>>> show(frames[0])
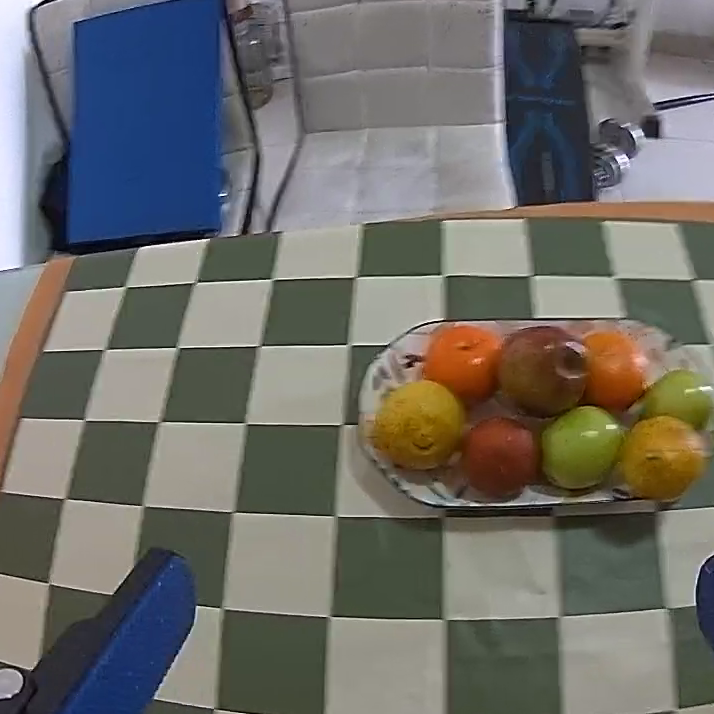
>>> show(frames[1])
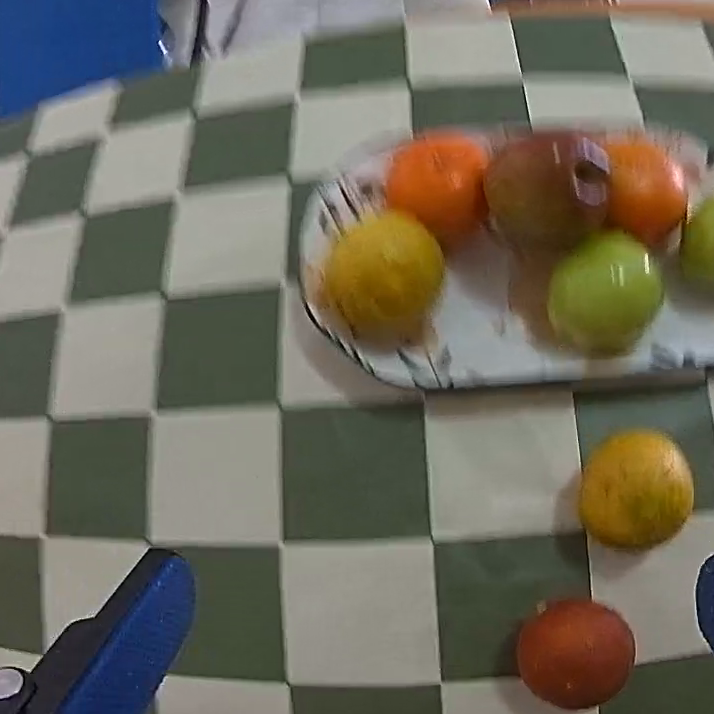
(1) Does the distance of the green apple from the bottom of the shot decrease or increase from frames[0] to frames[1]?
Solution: increase
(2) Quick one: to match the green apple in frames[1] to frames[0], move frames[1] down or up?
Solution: down
